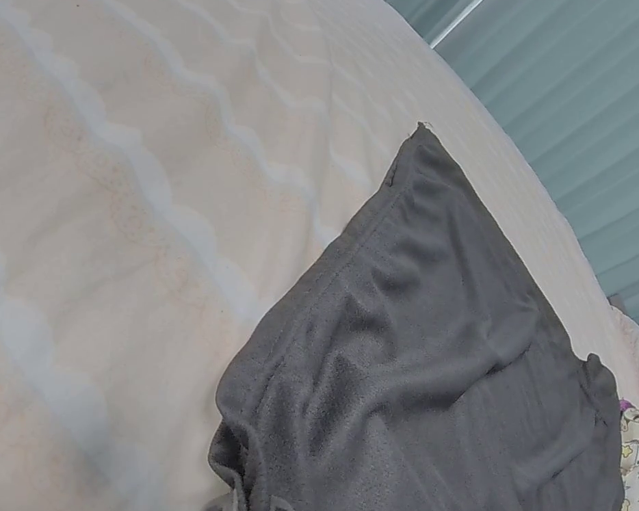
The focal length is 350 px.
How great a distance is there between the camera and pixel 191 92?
19.3 cm

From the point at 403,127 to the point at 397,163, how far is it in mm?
121

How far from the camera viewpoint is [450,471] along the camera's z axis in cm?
16.6

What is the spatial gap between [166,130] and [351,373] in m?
0.14

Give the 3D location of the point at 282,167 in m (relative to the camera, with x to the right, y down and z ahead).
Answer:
(-0.020, -0.052, 0.209)

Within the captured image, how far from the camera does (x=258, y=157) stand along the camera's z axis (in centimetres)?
20.0

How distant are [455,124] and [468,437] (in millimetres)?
587

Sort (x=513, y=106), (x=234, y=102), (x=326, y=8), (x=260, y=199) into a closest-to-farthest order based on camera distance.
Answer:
(x=260, y=199)
(x=234, y=102)
(x=326, y=8)
(x=513, y=106)

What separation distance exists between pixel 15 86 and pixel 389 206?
0.23m

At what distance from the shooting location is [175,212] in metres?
0.14

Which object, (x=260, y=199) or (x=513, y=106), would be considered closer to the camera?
(x=260, y=199)

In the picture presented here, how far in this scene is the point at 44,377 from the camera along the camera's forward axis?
8.1cm

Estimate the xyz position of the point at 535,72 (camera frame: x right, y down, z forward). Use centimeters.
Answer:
(90.7, -76.8, 134.8)

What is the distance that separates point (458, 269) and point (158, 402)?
0.814 feet

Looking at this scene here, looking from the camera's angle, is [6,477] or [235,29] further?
[235,29]

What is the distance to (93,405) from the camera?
86 millimetres

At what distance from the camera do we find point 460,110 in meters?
0.77

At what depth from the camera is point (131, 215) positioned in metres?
0.13

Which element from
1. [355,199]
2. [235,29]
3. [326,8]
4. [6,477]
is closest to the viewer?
[6,477]

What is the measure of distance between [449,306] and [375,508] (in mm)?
152

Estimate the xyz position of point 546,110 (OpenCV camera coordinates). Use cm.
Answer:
(96.7, -62.7, 139.1)

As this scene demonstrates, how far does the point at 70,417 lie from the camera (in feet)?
0.27
